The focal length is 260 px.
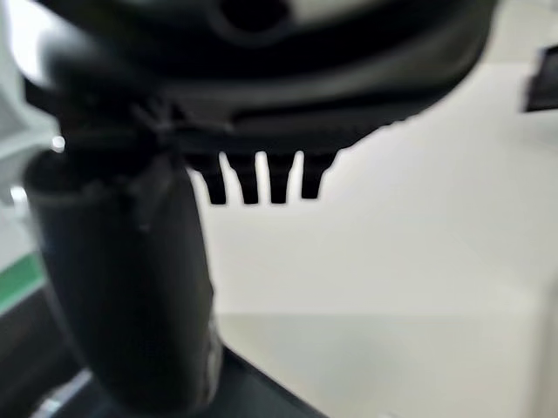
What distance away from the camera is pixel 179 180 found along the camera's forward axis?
6.1 cm

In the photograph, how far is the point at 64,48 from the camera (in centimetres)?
6.0

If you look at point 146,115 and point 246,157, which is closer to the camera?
point 146,115

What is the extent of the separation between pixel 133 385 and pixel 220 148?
69mm

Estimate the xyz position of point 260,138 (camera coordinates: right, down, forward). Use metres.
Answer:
(-0.005, -0.023, 0.077)

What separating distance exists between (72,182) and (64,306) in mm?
32

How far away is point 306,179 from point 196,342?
99mm

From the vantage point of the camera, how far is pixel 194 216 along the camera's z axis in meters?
0.07

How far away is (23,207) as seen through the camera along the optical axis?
2.45 inches

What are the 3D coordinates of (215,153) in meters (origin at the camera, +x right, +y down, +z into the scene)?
(-0.019, -0.020, 0.080)

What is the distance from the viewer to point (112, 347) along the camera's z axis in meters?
0.07

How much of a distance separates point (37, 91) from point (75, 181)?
0.03 m

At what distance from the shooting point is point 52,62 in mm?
65

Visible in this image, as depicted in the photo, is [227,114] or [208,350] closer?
[227,114]

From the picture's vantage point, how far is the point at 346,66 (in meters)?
0.06

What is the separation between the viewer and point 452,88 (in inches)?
2.57

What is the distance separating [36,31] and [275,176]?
86 millimetres

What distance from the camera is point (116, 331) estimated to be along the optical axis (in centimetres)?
6.2

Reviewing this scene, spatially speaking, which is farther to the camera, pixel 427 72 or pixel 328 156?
pixel 328 156

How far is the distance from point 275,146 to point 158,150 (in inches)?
1.44

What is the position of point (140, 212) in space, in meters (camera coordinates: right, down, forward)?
(-0.033, -0.001, 0.062)
